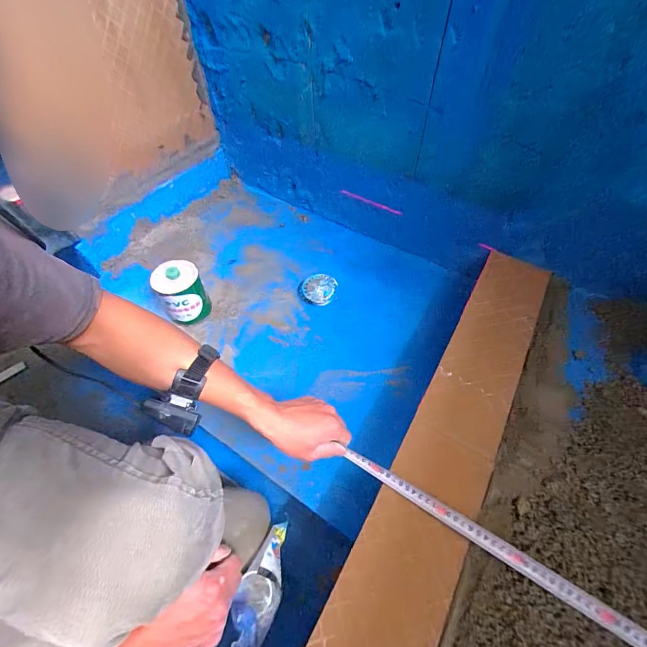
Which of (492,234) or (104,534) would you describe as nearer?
(104,534)

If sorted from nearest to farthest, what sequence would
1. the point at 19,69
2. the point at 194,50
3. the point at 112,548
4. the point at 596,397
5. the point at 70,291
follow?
the point at 112,548 < the point at 70,291 < the point at 596,397 < the point at 19,69 < the point at 194,50

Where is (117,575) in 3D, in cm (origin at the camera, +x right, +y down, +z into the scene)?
(-12.9, 15.8, 20.3)

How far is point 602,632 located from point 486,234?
2.179 ft

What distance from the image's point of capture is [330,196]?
93.5cm

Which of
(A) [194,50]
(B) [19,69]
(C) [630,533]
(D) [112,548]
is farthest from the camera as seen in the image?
(A) [194,50]

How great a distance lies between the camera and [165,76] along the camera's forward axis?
0.80m

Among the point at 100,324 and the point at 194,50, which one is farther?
the point at 194,50

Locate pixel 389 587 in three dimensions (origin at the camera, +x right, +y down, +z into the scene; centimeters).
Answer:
(8.4, 33.6, 41.2)

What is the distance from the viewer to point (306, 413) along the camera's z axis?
44.4 cm

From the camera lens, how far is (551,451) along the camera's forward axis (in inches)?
19.70

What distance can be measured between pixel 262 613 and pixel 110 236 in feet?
2.85

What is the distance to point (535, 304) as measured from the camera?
2.111 ft

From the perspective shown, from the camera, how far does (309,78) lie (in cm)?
72.2

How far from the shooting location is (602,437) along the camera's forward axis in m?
0.51

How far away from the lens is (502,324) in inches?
24.69

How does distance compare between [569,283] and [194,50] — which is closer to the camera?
[569,283]

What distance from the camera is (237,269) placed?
2.859 ft

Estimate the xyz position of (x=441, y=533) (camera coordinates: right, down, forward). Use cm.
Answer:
(15.9, 28.2, 43.4)

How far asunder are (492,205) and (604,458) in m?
0.50

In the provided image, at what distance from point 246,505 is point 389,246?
726 mm

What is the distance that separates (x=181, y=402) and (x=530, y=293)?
2.209 ft

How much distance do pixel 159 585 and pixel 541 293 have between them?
74.7 cm
